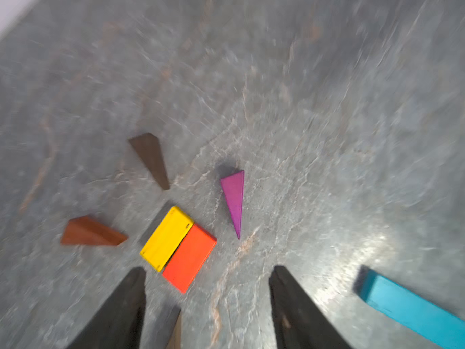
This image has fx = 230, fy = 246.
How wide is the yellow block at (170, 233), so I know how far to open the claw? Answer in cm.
2.9 cm
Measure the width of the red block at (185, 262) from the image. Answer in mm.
30 mm
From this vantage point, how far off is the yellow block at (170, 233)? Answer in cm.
24.4 cm
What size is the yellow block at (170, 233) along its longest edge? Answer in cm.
6.2 cm
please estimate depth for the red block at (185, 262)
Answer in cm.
23.8 cm
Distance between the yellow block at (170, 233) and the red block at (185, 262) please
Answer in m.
0.032 m
